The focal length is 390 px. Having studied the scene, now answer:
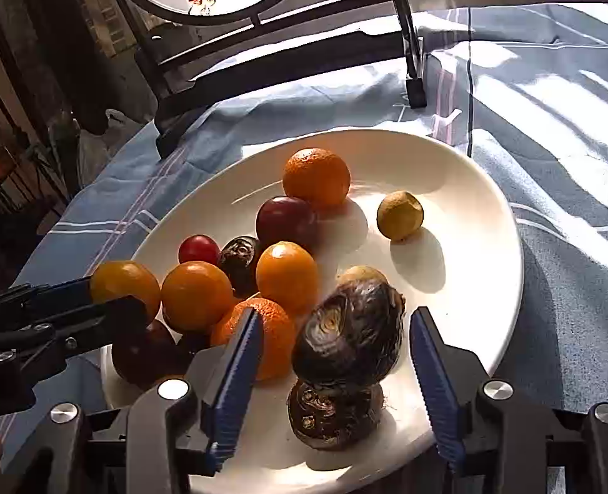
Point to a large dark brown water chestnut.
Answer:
(348, 334)

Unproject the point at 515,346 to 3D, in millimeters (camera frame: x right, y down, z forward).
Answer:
(95, 47, 152)

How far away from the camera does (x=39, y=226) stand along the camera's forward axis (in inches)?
92.97

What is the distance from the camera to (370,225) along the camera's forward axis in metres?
0.244

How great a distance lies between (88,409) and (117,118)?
3.973 ft

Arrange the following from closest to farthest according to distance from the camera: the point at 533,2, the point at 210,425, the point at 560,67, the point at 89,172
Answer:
the point at 210,425
the point at 560,67
the point at 533,2
the point at 89,172

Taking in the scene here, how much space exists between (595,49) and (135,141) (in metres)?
0.666

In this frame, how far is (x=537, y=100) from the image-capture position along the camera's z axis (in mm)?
283

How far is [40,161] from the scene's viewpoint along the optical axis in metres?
1.738

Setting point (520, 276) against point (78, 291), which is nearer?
point (520, 276)

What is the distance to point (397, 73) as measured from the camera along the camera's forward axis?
41.7 cm

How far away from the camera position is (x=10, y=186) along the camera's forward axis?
2.389 meters

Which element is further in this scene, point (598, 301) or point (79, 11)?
point (79, 11)

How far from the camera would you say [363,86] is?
0.422m

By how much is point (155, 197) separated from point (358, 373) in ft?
1.014

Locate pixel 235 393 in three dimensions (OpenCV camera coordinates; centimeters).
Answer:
(-1.7, 3.6, 8.9)

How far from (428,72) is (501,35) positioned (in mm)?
135

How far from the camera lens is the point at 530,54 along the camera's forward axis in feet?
1.127
